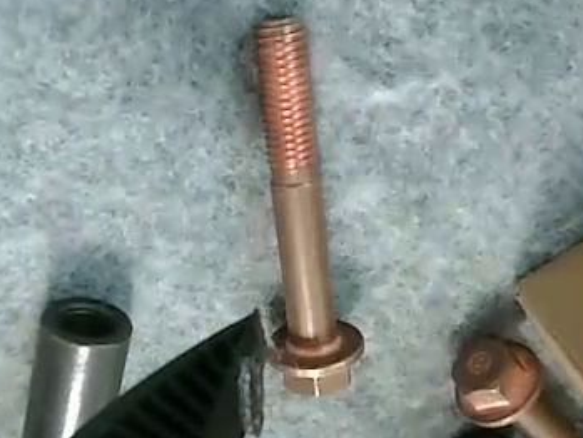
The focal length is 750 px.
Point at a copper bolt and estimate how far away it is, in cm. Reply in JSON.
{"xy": [321, 346], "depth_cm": 15.6}
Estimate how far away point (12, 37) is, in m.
0.134
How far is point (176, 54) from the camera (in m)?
0.139
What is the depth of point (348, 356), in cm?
15.7
